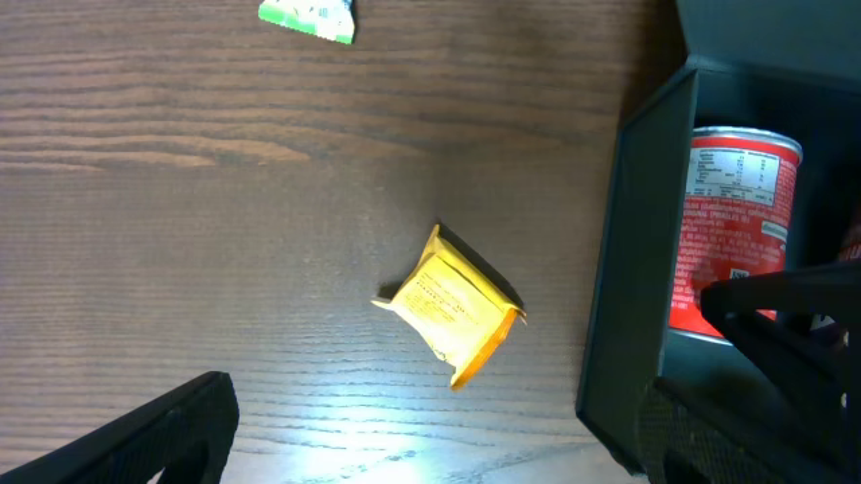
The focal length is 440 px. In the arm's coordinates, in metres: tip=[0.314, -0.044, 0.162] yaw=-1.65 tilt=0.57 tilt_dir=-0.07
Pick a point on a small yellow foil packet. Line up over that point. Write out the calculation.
Small yellow foil packet: pixel (450, 303)
Spot straight below the gripper: (433, 333)
Offset right in the image ≈ 0.009 m
Offset up in the image ≈ 0.017 m
Image right, in the arm's axes = (cos(yaw), sin(yaw)) = (cos(-1.65), sin(-1.65)) = (-0.079, -0.997)
Image up, in the arm's axes = (-sin(yaw), cos(yaw)) = (0.997, -0.079)
Move = offset right × image right + offset up × image up = 0.009 × (-0.079, -0.997) + 0.017 × (0.997, -0.079) = (0.016, -0.010) m
Target = tip + move = (0.314, -0.044) + (0.016, -0.010) = (0.330, -0.054) m
Length of the move = √(0.016² + (-0.010)²) = 0.019 m
Lined up before the move (within 0.02 m)? 0.019 < 0.02, so yes
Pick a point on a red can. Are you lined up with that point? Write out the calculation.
Red can: pixel (745, 160)
Spot straight below the gripper: (433, 333)
Offset right in the image ≈ 0.146 m
Offset up in the image ≈ 0.085 m
Image right, in the arm's axes = (cos(yaw), sin(yaw)) = (cos(-1.65), sin(-1.65)) = (-0.079, -0.997)
Image up, in the arm's axes = (-sin(yaw), cos(yaw)) = (0.997, -0.079)
Move = offset right × image right + offset up × image up = 0.146 × (-0.079, -0.997) + 0.085 × (0.997, -0.079) = (0.073, -0.152) m
Target = tip + move = (0.314, -0.044) + (0.073, -0.152) = (0.387, -0.196) m
Length of the move = √(0.073² + (-0.152)²) = 0.169 m
Lined up (within 0.02 m)? 0.169 ≥ 0.02, so no
